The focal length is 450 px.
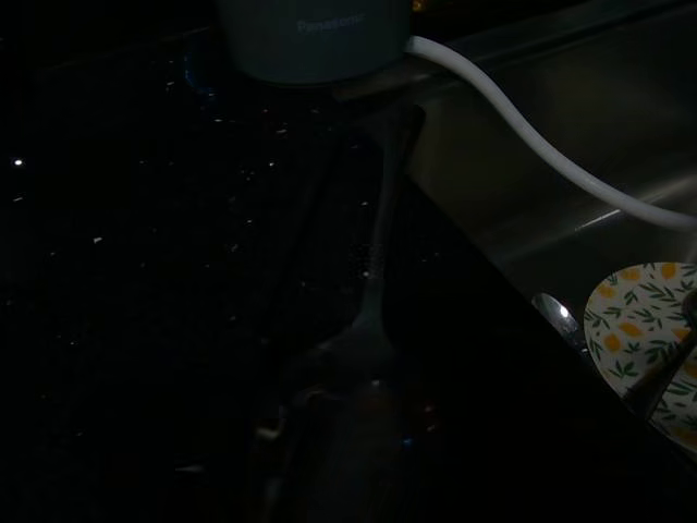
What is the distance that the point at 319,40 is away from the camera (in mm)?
222

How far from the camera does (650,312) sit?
0.38 meters

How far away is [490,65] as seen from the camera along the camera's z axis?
0.31 metres

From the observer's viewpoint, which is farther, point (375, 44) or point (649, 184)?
point (649, 184)

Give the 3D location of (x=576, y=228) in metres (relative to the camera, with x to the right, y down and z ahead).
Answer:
(0.219, -0.034, 0.429)

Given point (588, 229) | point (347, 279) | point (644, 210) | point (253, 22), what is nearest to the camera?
point (347, 279)

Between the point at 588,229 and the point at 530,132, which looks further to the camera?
the point at 588,229

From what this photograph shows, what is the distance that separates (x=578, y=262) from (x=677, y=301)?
8.5 centimetres

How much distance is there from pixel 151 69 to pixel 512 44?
0.794 feet

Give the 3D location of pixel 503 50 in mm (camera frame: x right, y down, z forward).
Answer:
(107, -149, 310)

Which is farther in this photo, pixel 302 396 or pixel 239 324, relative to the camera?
pixel 239 324

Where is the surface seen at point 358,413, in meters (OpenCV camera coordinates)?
(0.002, 0.030, 0.089)

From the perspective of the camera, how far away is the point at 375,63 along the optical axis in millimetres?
249

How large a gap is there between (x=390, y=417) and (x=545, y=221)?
379 mm

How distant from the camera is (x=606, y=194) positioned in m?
0.31

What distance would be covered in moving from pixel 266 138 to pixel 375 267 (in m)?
0.12

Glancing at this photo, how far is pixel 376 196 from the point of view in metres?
0.14

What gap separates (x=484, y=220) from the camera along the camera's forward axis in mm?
389

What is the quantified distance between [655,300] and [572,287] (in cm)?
7.0

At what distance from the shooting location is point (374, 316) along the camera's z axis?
0.10 m

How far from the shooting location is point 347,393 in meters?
0.09

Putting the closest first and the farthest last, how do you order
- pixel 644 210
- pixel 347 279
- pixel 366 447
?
pixel 366 447
pixel 347 279
pixel 644 210

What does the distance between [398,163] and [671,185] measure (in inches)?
17.04
